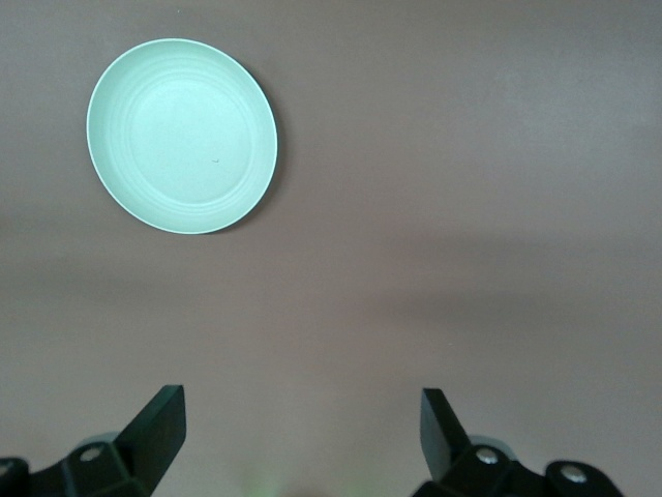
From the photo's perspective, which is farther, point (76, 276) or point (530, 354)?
point (530, 354)

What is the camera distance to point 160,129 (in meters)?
0.49

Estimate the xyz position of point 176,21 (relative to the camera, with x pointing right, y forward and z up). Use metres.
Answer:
(-0.185, 0.466, 0.269)

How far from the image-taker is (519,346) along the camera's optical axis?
1.912 ft

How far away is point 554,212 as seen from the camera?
532 millimetres

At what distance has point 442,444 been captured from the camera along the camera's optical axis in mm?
118

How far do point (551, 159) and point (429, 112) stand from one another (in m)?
0.17

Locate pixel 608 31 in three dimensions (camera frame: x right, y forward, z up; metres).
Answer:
(0.331, 0.477, 0.263)

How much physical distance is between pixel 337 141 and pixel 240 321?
11.05 inches

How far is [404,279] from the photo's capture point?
553 mm

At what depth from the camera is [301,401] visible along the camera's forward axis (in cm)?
60.0

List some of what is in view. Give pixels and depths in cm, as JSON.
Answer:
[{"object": "mint green plate", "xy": [181, 135], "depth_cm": 49.5}]

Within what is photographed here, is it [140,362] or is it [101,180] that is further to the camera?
[140,362]

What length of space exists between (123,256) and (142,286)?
0.156 feet

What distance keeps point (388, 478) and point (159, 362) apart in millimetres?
404

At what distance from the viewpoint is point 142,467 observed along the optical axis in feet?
0.38

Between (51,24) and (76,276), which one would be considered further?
(76,276)

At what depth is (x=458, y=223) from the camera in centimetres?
53.4
